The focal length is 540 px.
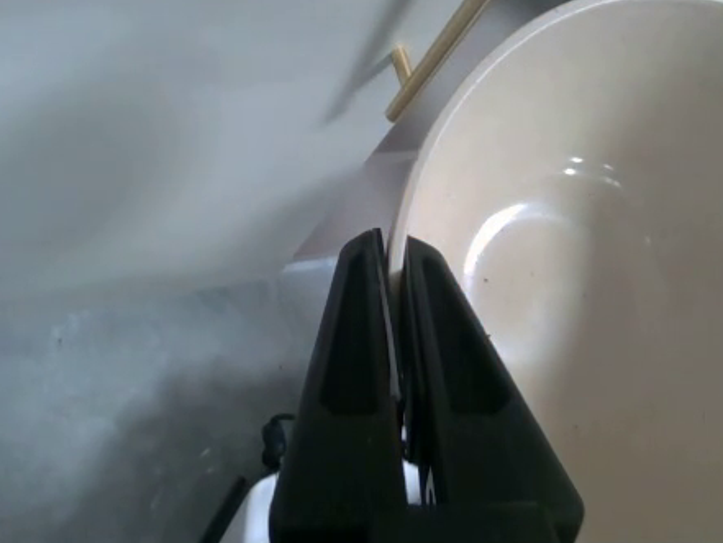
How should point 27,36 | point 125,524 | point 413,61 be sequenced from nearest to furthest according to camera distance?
point 27,36 → point 413,61 → point 125,524

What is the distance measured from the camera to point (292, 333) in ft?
2.807

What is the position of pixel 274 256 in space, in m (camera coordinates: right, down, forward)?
(-0.110, -0.018, 0.681)

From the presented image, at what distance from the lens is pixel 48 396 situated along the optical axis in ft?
2.267

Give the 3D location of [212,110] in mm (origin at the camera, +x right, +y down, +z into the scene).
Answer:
(-87, -93, 311)

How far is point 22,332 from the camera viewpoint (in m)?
0.699

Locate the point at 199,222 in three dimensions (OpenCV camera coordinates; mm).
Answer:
(-147, -44, 485)

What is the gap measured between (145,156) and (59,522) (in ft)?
1.829

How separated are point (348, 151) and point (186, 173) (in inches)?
4.94

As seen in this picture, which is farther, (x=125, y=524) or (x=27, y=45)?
(x=125, y=524)

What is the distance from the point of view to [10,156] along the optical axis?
0.978 ft

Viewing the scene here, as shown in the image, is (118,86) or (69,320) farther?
(69,320)

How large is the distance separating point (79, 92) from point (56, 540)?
62.5cm

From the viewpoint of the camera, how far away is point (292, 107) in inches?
13.11

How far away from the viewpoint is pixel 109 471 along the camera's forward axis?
69.5 centimetres

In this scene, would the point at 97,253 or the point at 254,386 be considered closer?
the point at 97,253

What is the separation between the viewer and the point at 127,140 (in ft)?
1.034

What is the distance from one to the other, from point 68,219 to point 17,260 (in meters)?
0.093

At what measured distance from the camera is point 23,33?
215 mm

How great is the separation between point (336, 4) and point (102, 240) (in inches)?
12.54

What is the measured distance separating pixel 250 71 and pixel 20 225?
0.758ft

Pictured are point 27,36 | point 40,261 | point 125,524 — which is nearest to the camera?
point 27,36

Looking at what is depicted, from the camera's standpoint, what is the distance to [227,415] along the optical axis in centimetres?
77.7
